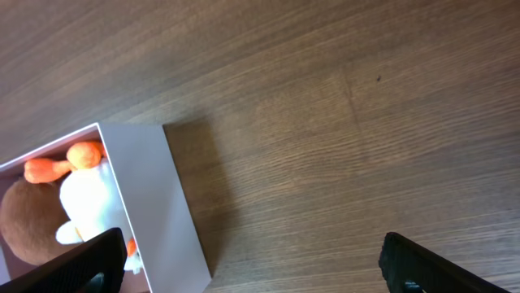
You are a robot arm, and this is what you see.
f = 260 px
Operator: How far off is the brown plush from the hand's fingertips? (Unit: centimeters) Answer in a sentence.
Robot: From the fingertips, the distance to the brown plush comes to 28.9 centimetres.
